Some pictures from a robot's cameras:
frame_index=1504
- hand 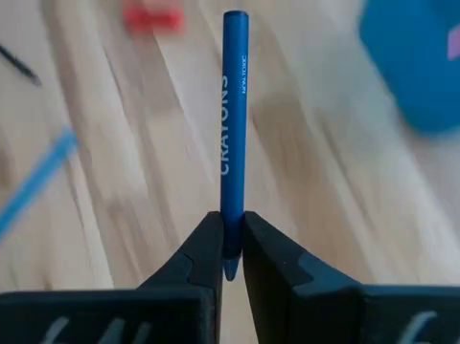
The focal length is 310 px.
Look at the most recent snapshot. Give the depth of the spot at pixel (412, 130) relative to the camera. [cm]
22.3 cm, roughly.

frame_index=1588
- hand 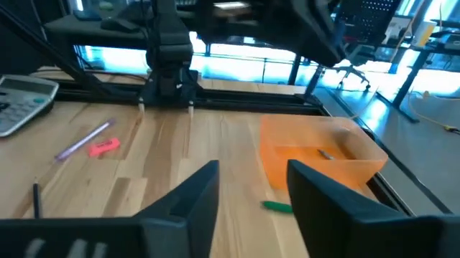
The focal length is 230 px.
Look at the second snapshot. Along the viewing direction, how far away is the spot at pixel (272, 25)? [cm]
Looks like 20.8 cm.

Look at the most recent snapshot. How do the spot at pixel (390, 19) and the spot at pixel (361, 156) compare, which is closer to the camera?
Going with the spot at pixel (361, 156).

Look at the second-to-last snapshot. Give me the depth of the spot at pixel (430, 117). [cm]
Its depth is about 22.3 cm.

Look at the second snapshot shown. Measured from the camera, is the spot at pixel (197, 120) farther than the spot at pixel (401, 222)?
yes

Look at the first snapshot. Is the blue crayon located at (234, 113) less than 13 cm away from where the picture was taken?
yes

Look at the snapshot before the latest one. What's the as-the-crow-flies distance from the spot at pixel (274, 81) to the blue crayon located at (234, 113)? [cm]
Roughly 15.4 cm.

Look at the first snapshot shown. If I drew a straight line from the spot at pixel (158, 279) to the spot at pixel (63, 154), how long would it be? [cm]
Best guess: 20.7 cm.

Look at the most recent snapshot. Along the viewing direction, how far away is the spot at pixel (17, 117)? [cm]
Roughly 39.9 cm from the viewpoint.

